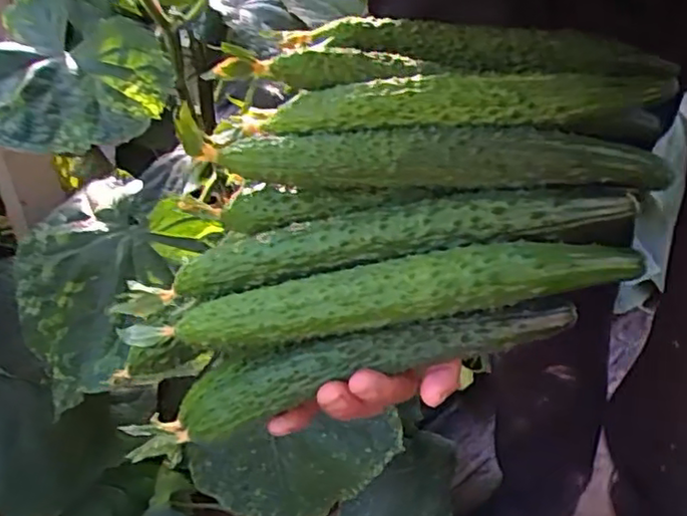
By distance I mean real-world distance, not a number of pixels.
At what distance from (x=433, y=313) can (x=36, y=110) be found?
0.372 meters

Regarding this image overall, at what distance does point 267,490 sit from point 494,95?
528 mm

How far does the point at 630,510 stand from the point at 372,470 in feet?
1.097

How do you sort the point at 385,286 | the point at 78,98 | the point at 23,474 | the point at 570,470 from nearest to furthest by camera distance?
the point at 385,286, the point at 78,98, the point at 23,474, the point at 570,470

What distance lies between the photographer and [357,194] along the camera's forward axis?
391 millimetres

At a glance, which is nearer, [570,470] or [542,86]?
[542,86]

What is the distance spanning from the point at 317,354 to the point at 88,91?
0.346 meters

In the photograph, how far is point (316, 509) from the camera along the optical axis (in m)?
0.736

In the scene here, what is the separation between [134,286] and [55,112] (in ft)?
0.686

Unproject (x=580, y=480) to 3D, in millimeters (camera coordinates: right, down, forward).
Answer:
(293, 275, 836)

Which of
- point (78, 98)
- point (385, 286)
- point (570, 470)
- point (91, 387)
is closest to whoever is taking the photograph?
point (385, 286)

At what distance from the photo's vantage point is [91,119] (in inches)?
22.04

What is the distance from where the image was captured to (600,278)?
0.340 meters

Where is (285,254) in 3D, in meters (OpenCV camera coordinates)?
(-0.032, -0.002, 0.375)

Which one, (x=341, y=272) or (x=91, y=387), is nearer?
(x=341, y=272)

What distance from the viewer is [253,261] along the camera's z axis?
38.0cm

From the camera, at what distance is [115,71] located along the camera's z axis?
583mm

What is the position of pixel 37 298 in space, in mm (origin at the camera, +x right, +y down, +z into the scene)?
(-318, 42, 702)

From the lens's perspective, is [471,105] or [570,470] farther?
[570,470]

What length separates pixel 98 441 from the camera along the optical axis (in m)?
0.861

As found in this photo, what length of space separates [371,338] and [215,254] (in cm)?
10.2

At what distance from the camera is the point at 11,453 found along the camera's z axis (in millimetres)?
704

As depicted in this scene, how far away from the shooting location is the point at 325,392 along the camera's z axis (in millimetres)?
357
